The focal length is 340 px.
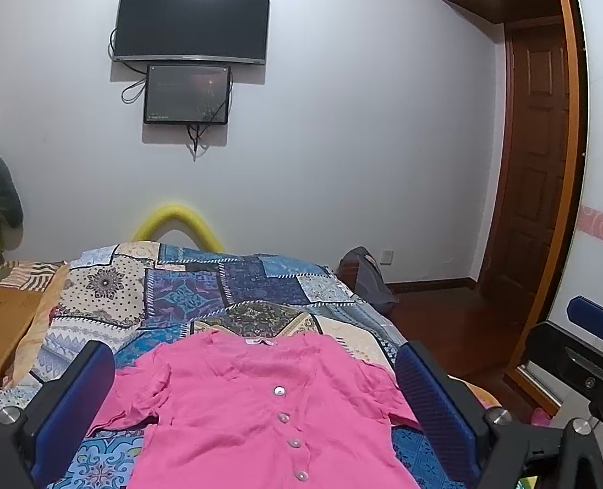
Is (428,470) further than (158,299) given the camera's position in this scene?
No

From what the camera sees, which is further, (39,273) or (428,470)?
(39,273)

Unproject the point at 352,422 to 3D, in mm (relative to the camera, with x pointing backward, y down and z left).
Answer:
(-421, 245, -77)

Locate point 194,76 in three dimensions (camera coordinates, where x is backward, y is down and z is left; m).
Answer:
(-1.353, -0.773, 0.466)

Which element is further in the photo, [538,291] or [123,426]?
[538,291]

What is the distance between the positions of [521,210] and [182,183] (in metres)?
2.114

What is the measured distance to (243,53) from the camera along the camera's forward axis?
1.390 m

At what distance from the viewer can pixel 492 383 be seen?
133.6cm

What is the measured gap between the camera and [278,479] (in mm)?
282

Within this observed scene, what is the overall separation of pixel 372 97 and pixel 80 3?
1650 millimetres

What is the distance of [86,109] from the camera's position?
129.0 cm

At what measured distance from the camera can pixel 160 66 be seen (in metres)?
1.288

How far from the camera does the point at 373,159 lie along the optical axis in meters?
1.853

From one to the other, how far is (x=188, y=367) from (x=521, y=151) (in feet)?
7.733

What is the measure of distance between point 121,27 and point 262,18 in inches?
26.50

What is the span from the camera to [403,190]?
6.523 ft

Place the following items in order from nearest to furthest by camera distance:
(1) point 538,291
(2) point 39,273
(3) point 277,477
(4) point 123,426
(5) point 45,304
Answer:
(3) point 277,477 < (4) point 123,426 < (5) point 45,304 < (2) point 39,273 < (1) point 538,291

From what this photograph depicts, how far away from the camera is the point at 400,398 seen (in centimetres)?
46.9

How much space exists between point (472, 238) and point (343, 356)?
7.145ft

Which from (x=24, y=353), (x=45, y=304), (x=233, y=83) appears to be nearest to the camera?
(x=24, y=353)

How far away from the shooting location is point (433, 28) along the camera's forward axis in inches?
67.36

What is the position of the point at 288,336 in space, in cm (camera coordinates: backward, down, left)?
(-59.8, 16.7, 2.2)

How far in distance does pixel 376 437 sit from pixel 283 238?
1479 millimetres
